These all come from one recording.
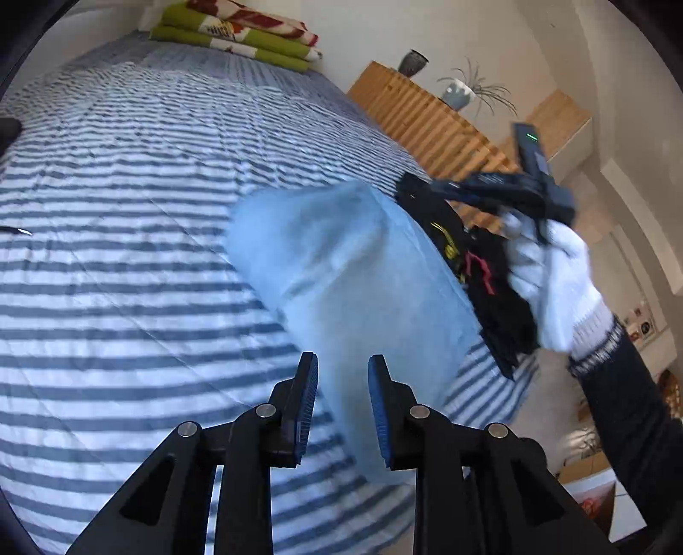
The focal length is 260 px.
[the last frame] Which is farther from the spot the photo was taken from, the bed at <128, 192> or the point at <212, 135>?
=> The point at <212, 135> lies farther out.
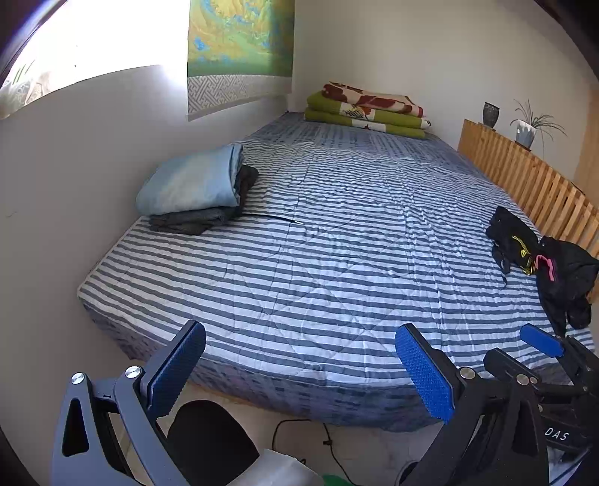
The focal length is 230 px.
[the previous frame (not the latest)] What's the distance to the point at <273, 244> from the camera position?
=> Maybe 23.4 cm.
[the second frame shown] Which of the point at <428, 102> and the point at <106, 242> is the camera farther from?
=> Looks like the point at <428, 102>.
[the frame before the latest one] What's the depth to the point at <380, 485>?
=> 20.6 cm from the camera.
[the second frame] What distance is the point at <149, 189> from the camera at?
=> Roughly 55.6 cm.
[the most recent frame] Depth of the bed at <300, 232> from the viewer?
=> 56.3 cm or so.
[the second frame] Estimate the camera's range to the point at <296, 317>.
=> About 38.8 cm from the camera.
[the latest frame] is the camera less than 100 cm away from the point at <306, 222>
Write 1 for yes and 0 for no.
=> 1
